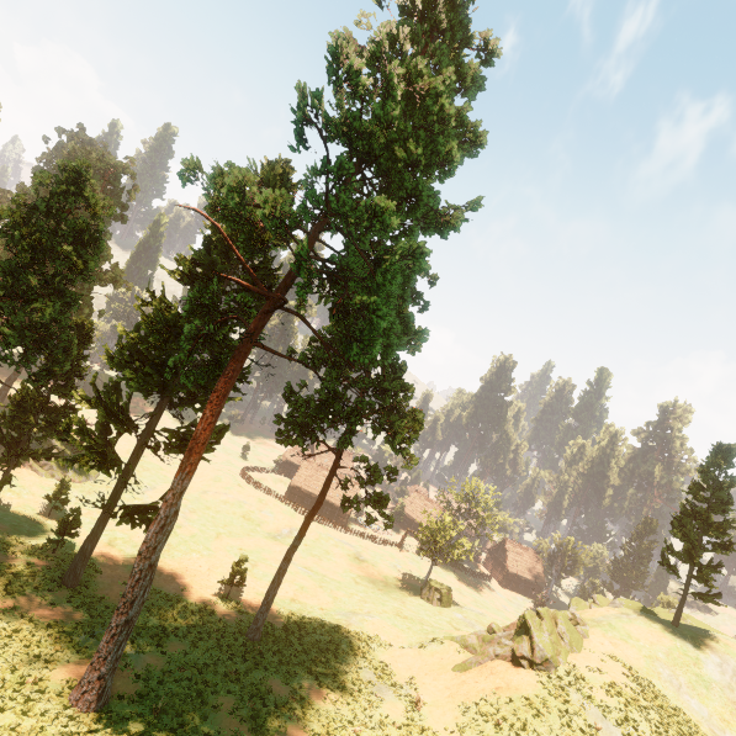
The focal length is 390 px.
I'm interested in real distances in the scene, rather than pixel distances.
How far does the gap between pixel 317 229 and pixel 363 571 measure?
45927 mm

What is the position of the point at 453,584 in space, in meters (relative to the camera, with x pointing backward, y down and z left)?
(-61.94, 33.78, -13.24)

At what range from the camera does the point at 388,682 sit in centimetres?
2621

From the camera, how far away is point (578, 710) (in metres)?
22.6

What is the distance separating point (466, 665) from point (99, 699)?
22.6 m

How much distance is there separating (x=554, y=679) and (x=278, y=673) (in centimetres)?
1712

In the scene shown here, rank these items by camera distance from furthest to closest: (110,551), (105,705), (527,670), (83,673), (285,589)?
(285,589), (110,551), (527,670), (83,673), (105,705)

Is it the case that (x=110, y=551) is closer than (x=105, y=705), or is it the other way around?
(x=105, y=705)

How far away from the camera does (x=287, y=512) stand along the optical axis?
59.1 meters

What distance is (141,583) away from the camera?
18.0 m

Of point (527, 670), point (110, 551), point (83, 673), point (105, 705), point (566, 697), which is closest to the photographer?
point (105, 705)

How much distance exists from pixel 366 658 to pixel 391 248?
96.0 ft

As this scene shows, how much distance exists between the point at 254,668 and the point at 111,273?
151 feet

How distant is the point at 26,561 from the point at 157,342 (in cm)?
1754

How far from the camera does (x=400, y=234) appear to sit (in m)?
22.5

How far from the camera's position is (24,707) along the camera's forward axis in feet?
53.5

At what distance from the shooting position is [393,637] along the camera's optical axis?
34317mm

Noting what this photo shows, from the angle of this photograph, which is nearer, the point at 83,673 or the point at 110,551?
the point at 83,673

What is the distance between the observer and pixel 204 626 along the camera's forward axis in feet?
88.8

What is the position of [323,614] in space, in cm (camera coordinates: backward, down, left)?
(-3581, 2222, 403)

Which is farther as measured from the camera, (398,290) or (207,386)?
(207,386)

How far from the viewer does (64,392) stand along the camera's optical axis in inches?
1186

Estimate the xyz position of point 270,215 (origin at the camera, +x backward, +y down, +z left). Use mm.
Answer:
(-22316, -8715, 5547)
